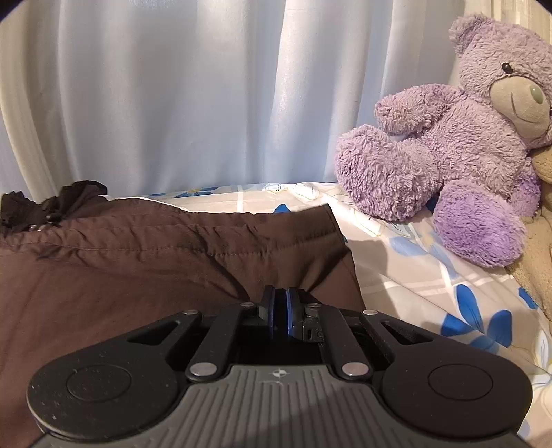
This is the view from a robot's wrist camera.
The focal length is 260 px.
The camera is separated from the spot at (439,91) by 24 cm.
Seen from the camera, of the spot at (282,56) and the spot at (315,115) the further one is the spot at (315,115).
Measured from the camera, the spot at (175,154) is 39 cm away.
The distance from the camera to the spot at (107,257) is 16 cm.
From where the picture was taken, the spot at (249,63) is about 31 cm away.
